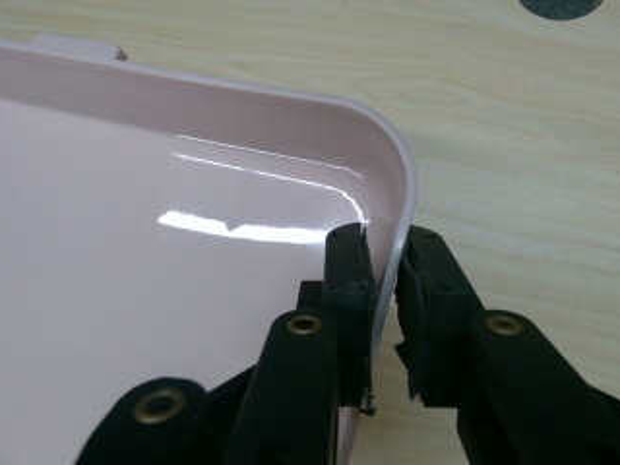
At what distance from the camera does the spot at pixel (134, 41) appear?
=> 268 mm.
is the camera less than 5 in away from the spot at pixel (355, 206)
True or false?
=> False.
